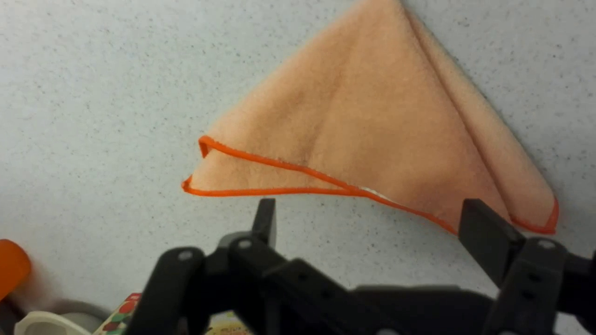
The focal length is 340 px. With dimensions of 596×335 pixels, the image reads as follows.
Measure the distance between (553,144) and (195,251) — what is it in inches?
8.75

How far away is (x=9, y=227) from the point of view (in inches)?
15.20

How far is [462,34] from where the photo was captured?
8.06 inches

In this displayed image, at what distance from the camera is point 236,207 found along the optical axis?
293 millimetres

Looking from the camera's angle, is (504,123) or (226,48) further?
(226,48)

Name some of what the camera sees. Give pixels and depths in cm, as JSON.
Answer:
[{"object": "top hem", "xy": [270, 161], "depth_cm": 24.1}]

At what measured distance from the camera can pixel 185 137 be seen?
11.06 inches

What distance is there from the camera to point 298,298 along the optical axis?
0.085 metres

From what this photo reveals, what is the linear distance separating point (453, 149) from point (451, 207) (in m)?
0.042

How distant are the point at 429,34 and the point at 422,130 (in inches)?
2.27

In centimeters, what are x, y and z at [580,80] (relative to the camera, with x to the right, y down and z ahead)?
(16.3, -5.1, 19.8)

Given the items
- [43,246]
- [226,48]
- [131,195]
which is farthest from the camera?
[43,246]

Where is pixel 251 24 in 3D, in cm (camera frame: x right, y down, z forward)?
(-3.3, -9.8, 23.4)

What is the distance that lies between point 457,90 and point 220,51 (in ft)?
0.533

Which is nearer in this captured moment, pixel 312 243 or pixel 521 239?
pixel 521 239

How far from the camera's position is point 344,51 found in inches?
8.21

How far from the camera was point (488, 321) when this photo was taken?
7.4cm

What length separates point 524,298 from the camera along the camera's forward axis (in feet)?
0.275
